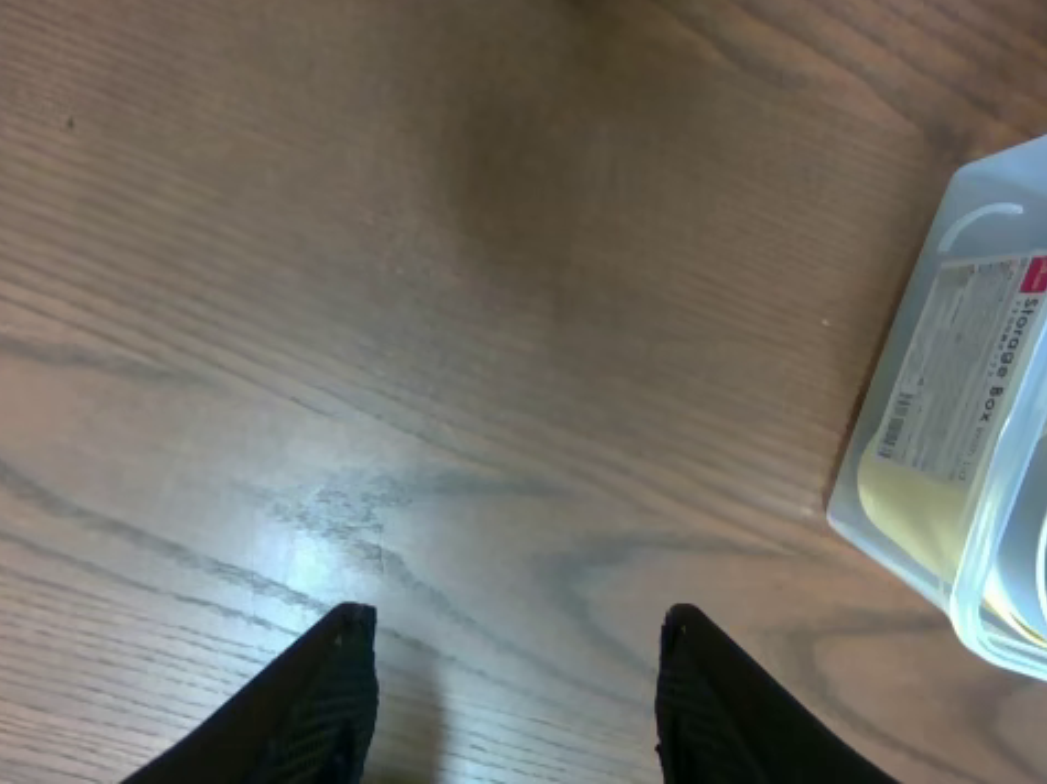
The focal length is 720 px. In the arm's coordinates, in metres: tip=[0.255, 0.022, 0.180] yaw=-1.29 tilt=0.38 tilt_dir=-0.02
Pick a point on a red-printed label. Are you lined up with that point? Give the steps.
Red-printed label: at (1041, 267)
Going straight down, the gripper lands at: (444, 432)
Offset right in the image ≈ 0.167 m
Offset up in the image ≈ 0.061 m
Image right, in the arm's axes = (cos(yaw), sin(yaw)) = (cos(-1.29), sin(-1.29)) = (0.277, -0.961)
Image up, in the arm's axes = (-sin(yaw), cos(yaw)) = (0.961, 0.277)
Move = offset right × image right + offset up × image up = 0.167 × (0.277, -0.961) + 0.061 × (0.961, 0.277) = (0.105, -0.144) m
Goal = tip + move = (0.255, 0.022) + (0.105, -0.144) = (0.360, -0.122) m
Length of the move = √(0.105² + (-0.144)²) = 0.178 m
Lined up (within 0.02 m)? 0.178 ≥ 0.02, so no
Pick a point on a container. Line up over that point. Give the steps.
Container: at (1041, 203)
Going straight down, the gripper lands at: (444, 432)
Offset right in the image ≈ 0.179 m
Offset up in the image ≈ 0.082 m
Image right, in the arm's axes = (cos(yaw), sin(yaw)) = (cos(-1.29), sin(-1.29)) = (0.277, -0.961)
Image up, in the arm's axes = (-sin(yaw), cos(yaw)) = (0.961, 0.277)
Move = offset right × image right + offset up × image up = 0.179 × (0.277, -0.961) + 0.082 × (0.961, 0.277) = (0.128, -0.149) m
Goal = tip + move = (0.255, 0.022) + (0.128, -0.149) = (0.383, -0.127) m
Length of the move = √(0.128² + (-0.149)²) = 0.196 m
Lined up to begin with (within 0.02 m)? 0.196 ≥ 0.02, so no
